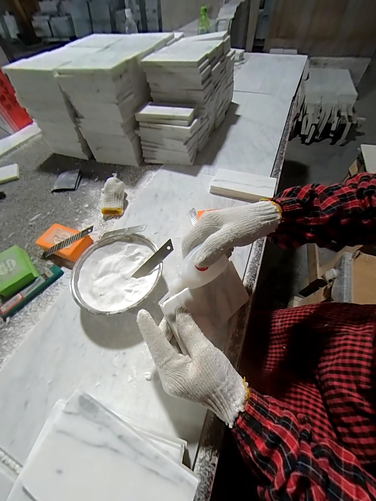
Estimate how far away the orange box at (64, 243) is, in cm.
39.9
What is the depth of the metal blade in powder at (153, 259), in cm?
30.9
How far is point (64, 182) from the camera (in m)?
0.536
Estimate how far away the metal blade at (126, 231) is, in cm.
42.0
